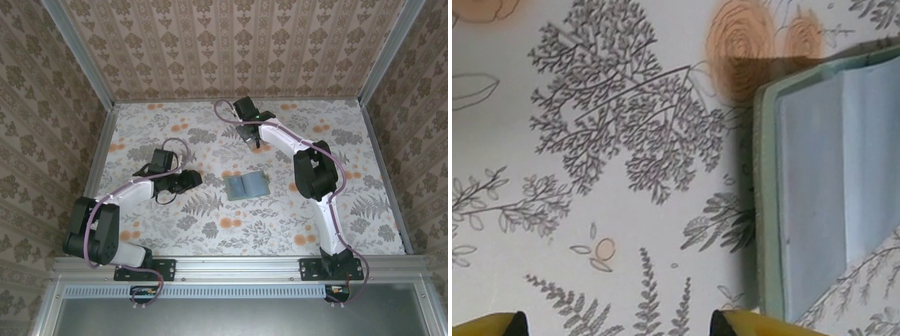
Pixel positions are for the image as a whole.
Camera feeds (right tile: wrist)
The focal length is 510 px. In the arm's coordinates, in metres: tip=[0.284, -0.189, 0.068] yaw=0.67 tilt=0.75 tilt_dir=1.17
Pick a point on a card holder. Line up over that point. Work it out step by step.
Card holder: pixel (834, 188)
Going straight down, the gripper lands at: (489, 260)
Gap right in the image ≈ 0.157 m
Gap up in the image ≈ 0.000 m
Image right, in the arm's axes = (cos(yaw), sin(yaw)) = (cos(0.67), sin(0.67)) = (0.784, 0.621)
Image up, in the arm's axes = (-sin(yaw), cos(yaw)) = (-0.621, 0.784)
Move = gap right · image right + gap up · image up = 0.157 · (0.784, 0.621) + 0.000 · (-0.621, 0.784) = (0.123, 0.097) m
Target = tip + move = (0.284, -0.189) + (0.123, 0.097) = (0.407, -0.092) m
Length of the move = √(0.123² + 0.097²) = 0.157 m
Lined up before moving (within 0.02 m)? 0.157 ≥ 0.02, so no
